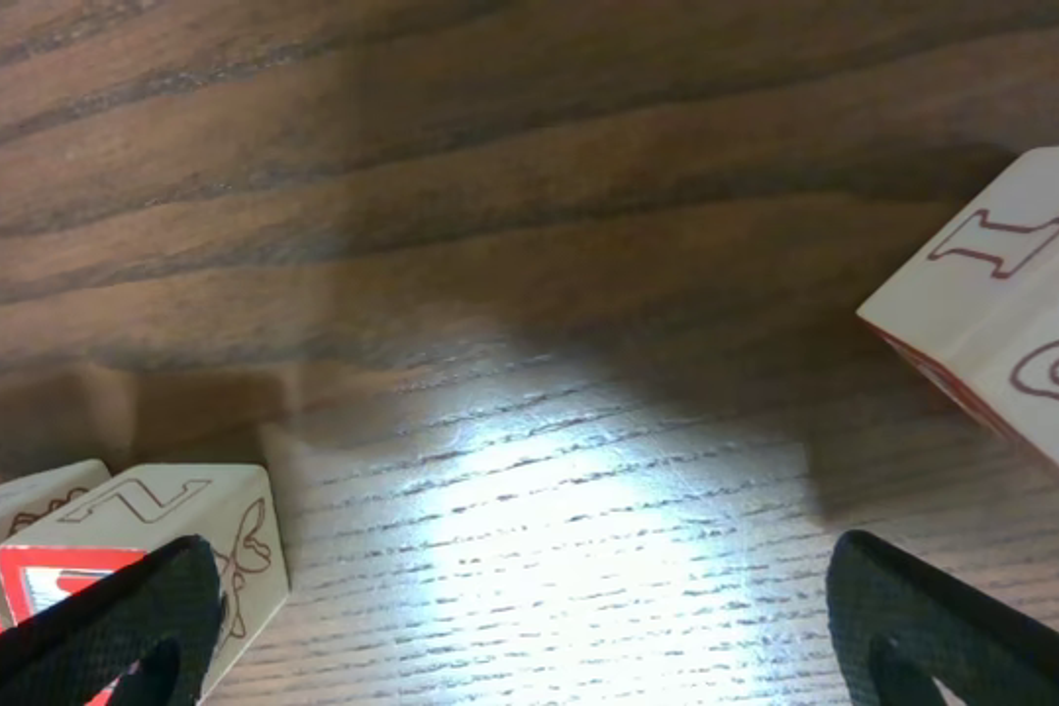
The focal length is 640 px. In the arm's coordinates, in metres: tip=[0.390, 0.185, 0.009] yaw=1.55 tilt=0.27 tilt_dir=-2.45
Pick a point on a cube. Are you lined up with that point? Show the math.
Cube: at (1010, 310)
Spot straight below the gripper: (533, 522)
Error right in the image ≈ 0.054 m
Error up in the image ≈ 0.045 m
Image right, in the arm's axes = (cos(yaw), sin(yaw)) = (cos(1.55), sin(1.55)) = (0.021, 1.000)
Image up, in the arm's axes = (-sin(yaw), cos(yaw)) = (-1.000, 0.021)
Move = error right × image right + error up × image up = 0.054 × (0.021, 1.000) + 0.045 × (-1.000, 0.021) = (-0.044, 0.055) m
Target = tip + move = (0.390, 0.185) + (-0.044, 0.055) = (0.346, 0.240) m
Distance to move = √((-0.044)² + 0.055²) = 0.070 m
Lined up (within 0.02 m)? 0.070 ≥ 0.02, so no
